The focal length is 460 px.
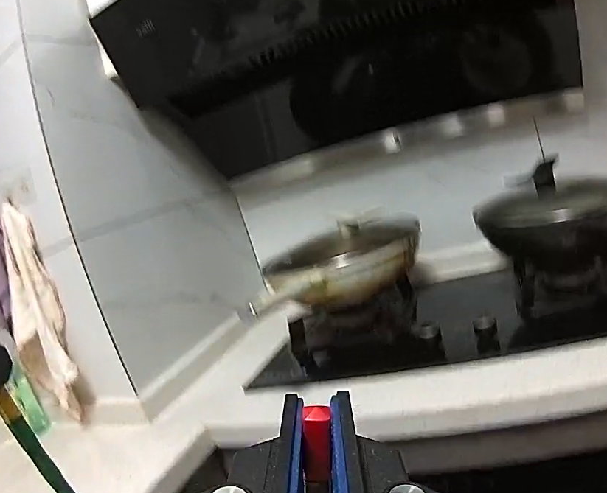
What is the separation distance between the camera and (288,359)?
2.808ft

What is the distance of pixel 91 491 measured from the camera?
57.2cm

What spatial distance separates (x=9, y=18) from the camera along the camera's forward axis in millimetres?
664

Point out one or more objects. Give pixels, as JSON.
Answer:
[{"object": "green chopstick", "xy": [43, 465]}]

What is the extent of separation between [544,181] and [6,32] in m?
1.018

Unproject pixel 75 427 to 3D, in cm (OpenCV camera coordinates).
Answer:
(-48.8, 37.0, 82.7)

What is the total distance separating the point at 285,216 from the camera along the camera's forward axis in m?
1.213

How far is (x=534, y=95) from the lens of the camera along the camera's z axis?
859mm

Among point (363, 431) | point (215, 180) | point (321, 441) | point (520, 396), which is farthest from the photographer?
point (215, 180)

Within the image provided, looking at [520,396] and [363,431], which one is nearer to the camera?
[520,396]

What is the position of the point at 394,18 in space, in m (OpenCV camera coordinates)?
(0.169, -0.445, 0.796)

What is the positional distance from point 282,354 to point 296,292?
0.175 metres

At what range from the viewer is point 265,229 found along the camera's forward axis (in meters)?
1.242

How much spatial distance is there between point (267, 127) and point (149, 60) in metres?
0.318

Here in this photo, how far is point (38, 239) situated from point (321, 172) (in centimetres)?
68.6

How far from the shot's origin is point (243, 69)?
881 mm

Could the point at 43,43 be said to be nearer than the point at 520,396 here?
No

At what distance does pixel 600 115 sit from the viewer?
0.873 metres
